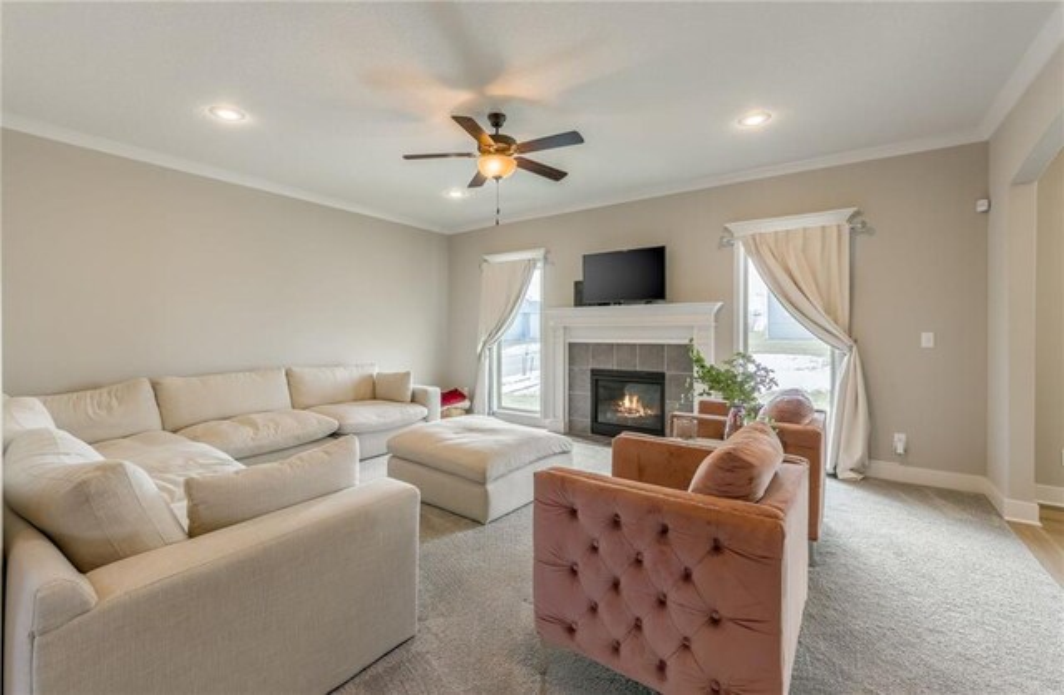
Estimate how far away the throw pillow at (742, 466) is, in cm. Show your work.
Edges: (763, 422), (719, 497)
Actual size ≈ 28.1 cm
Apparent size = √((763 − 719)² + (497 − 422)²) = 87 px
Focal length ≈ 460 px
Depth = focal length × actual size / apparent size = 460 × 28.1 / 87 = 148.6 cm
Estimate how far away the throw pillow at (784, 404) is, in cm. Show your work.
Edges: (762, 409), (815, 412)
Actual size ≈ 32.2 cm
Apparent size = √((815 − 762)² + (412 − 409)²) = 53 px
Depth = focal length × actual size / apparent size = 460 × 32.2 / 53 = 279.5 cm
